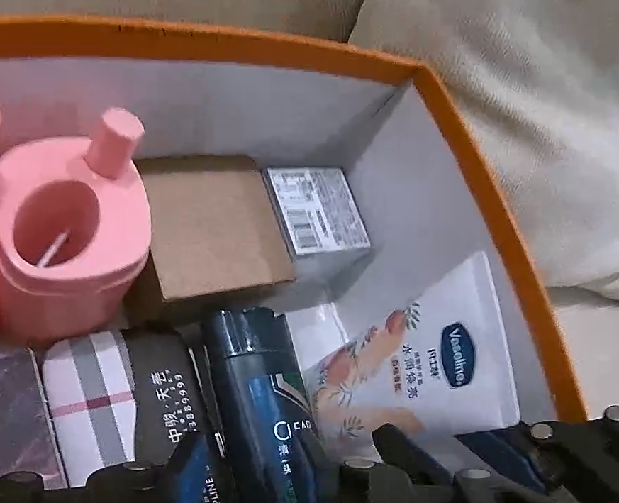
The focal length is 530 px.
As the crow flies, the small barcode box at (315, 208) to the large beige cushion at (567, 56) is 167 millimeters.
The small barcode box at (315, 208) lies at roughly 218 millimeters from the camera.
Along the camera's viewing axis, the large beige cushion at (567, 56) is 248 millimeters out.
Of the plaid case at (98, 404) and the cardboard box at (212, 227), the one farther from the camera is the cardboard box.
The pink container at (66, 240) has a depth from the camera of 144 millimeters.
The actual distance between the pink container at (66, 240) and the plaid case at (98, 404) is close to 56 millimeters.
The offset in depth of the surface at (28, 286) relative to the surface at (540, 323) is -47 millimeters.
